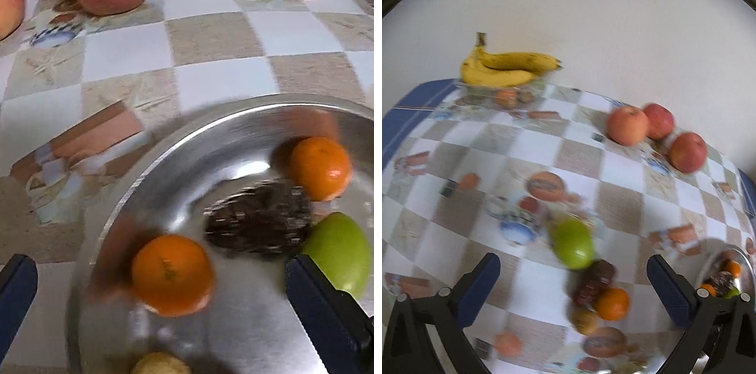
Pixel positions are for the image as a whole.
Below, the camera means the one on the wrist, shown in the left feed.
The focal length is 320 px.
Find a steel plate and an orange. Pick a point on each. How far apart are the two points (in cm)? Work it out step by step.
Steel plate: pixel (264, 109), depth ≈ 16.4 cm
Orange: pixel (173, 275), depth ≈ 13.3 cm
Difference in the image plane ≈ 9.3 cm
Depth difference = 16.4 − 13.3 = 3.1 cm
Straight-line distance = √(difference in the image plane² + depth difference²) = √(9.3² + 3.1²) = 9.8 cm
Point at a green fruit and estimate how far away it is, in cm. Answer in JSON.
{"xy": [340, 254], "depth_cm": 12.4}
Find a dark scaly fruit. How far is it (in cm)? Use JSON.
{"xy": [259, 217], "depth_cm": 14.2}
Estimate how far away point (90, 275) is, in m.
0.137
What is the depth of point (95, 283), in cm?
13.9
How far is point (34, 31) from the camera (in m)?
0.269
